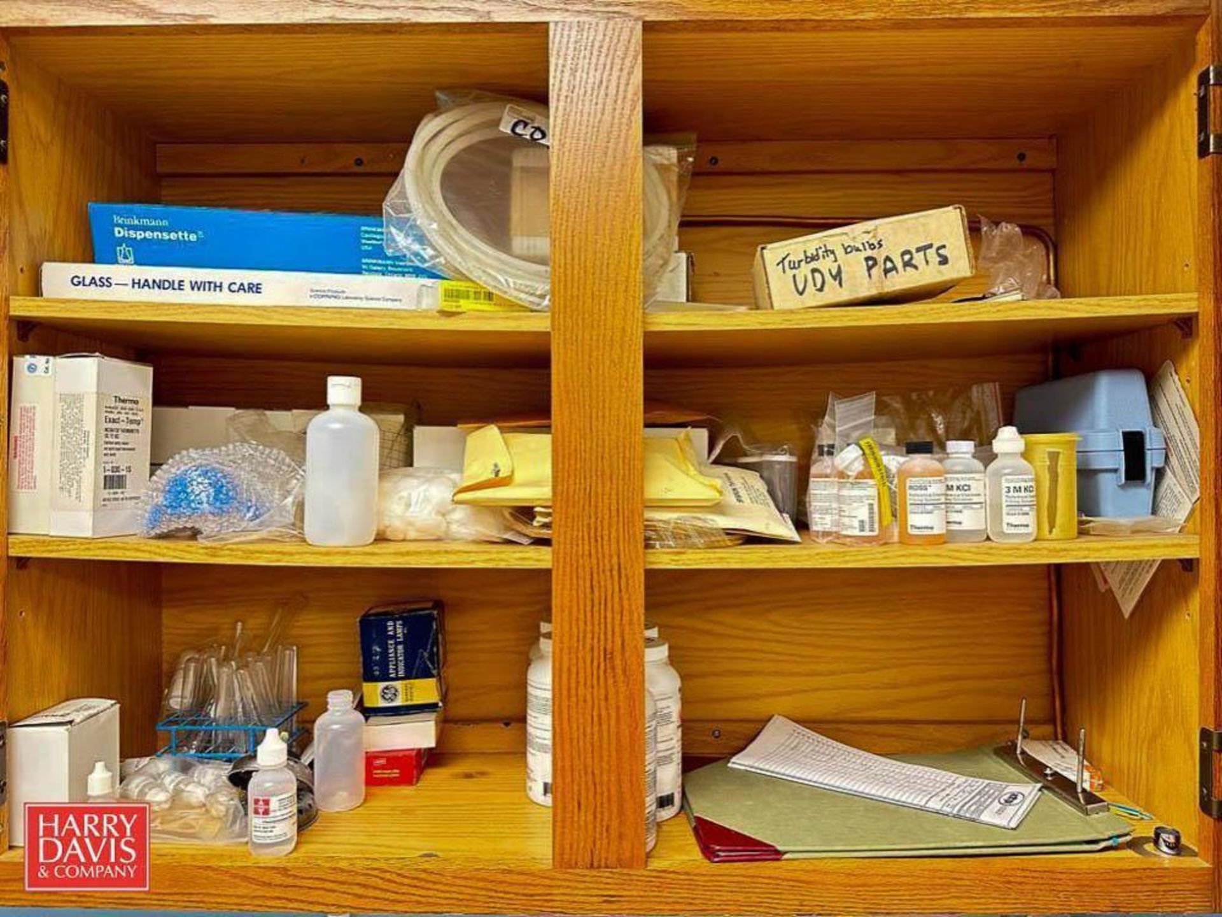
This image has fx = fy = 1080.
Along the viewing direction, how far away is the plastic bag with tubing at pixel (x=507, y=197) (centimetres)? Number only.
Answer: 95.9
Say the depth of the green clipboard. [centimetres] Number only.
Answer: 92.2
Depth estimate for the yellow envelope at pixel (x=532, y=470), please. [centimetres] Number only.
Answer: 91.4
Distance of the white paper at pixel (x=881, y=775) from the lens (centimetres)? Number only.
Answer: 100.9
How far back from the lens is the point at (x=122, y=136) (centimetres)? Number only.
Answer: 105.4
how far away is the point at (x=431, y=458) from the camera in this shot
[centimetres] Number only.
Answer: 100.9
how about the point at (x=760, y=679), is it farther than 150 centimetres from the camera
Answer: no
